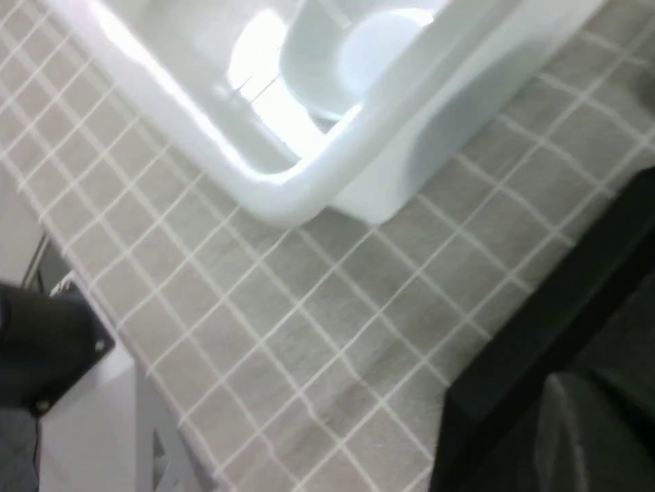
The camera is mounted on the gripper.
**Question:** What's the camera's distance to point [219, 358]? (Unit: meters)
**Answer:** It's about 0.45 meters away.

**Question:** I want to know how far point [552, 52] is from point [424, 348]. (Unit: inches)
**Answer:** My estimate is 8 inches.

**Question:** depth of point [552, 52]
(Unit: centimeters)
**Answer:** About 40 centimeters from the camera.

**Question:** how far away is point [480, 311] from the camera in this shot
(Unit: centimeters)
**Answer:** Maybe 38 centimeters.

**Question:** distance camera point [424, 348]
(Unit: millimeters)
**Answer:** 389 millimeters, roughly.

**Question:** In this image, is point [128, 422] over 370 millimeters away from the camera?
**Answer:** Yep

